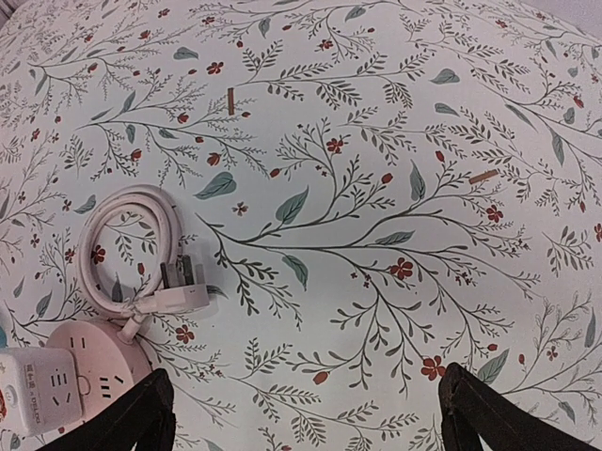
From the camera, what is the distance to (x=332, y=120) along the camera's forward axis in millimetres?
250

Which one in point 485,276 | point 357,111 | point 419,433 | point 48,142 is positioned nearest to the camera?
point 419,433

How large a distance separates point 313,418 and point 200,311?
11.1cm

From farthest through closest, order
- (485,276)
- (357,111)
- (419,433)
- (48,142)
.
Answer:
(48,142), (357,111), (485,276), (419,433)

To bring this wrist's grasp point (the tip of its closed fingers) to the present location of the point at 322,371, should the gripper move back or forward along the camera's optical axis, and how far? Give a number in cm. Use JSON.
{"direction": "forward", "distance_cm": 11.0}

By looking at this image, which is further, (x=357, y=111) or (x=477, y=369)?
(x=357, y=111)

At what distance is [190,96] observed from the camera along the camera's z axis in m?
0.27

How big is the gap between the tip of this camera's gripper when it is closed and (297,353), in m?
0.12

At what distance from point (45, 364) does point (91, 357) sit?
0.04 metres

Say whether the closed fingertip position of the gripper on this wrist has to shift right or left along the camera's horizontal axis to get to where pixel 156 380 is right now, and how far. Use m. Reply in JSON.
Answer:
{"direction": "left", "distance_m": 0.046}

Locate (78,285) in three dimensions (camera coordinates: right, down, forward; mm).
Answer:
(-194, 53, 228)

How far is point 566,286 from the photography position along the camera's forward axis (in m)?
0.20

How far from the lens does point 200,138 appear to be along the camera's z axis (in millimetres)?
254

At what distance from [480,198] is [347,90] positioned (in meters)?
0.14

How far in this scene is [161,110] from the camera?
26.5 centimetres

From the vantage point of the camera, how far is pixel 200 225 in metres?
0.23

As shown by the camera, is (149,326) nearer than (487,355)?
No

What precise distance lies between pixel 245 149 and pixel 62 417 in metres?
0.25

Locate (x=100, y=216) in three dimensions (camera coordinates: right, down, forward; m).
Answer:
(-0.168, -0.006, 0.231)

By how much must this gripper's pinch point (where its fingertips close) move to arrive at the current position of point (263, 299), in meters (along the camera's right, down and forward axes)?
(-0.028, 0.000, 0.125)

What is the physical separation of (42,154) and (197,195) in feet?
0.70

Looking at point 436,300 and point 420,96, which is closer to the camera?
point 436,300

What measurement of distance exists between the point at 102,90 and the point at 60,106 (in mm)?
65

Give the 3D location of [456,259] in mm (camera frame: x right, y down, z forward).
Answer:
(113, 26, 216)

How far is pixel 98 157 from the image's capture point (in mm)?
259

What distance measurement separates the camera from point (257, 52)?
0.904 ft

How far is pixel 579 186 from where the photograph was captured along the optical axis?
0.22 meters
